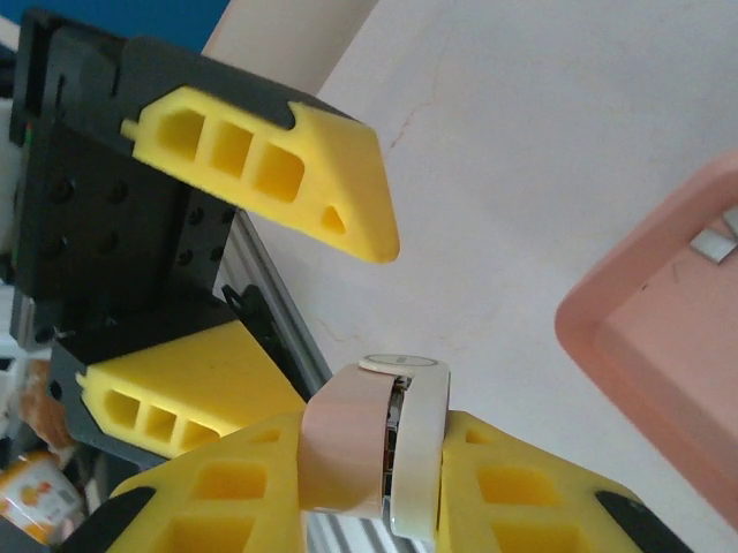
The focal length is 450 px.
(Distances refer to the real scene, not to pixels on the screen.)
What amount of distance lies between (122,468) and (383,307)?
1.480ft

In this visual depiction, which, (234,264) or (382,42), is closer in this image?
(382,42)

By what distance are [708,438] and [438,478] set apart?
8.49 inches

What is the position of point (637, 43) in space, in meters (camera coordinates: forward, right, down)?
(0.306, 0.184, -0.159)

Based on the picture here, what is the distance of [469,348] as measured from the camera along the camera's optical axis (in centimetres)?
32.2

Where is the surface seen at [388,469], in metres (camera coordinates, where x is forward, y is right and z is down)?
(0.077, 0.004, 0.033)

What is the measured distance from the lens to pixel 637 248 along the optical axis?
0.759 feet

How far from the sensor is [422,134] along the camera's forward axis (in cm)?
42.9

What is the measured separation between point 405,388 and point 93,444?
0.099 metres

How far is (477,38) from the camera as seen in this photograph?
1.369 feet

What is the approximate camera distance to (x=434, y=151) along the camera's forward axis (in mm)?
410

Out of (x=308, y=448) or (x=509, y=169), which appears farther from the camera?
(x=509, y=169)

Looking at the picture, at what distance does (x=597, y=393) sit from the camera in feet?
0.839

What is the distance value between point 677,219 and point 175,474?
25.3 centimetres

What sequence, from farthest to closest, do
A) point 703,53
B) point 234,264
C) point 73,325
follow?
point 234,264
point 703,53
point 73,325

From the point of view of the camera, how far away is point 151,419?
0.123 meters

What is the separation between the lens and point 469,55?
16.44 inches

